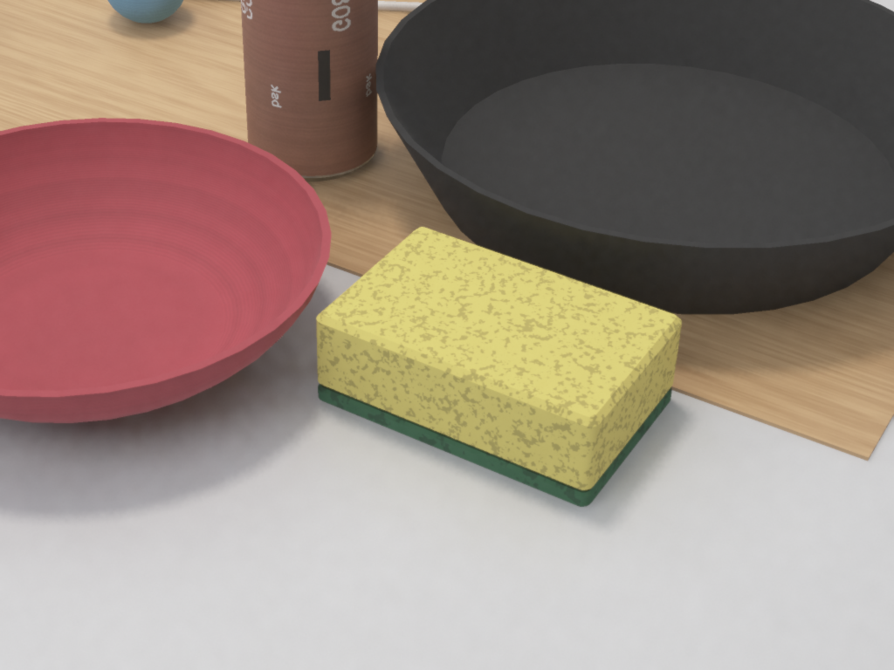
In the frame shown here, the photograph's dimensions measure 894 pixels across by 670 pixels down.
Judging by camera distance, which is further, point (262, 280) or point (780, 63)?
point (780, 63)

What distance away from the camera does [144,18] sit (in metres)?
0.744

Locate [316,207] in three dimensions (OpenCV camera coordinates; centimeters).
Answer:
(-4.6, -4.5, 56.2)

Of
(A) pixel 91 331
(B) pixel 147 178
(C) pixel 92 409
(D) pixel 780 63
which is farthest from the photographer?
(D) pixel 780 63

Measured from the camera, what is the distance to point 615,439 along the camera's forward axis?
500 mm

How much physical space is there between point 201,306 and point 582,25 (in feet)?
0.817

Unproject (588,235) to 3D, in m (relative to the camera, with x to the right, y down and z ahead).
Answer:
(0.048, -0.034, 0.545)

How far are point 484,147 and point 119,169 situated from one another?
0.152 metres

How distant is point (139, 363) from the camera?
54.6 centimetres

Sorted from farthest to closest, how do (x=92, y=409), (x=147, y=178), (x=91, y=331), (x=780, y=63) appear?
(x=780, y=63), (x=147, y=178), (x=91, y=331), (x=92, y=409)

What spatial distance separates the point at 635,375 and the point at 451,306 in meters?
0.066

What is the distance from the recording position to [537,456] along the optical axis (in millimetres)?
498

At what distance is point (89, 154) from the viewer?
60.8 centimetres

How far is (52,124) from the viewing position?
0.603 metres

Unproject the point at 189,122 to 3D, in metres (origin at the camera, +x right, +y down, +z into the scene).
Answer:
(-0.110, -0.090, 0.683)

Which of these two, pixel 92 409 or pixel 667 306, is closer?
pixel 92 409

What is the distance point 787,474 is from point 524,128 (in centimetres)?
22.4

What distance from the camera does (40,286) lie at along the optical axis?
0.580 meters

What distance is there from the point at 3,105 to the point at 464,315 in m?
0.276

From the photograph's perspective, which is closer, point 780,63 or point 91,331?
point 91,331

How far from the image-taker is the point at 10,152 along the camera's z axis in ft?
1.965

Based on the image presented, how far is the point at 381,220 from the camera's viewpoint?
627 mm

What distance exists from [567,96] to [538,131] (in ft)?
0.114
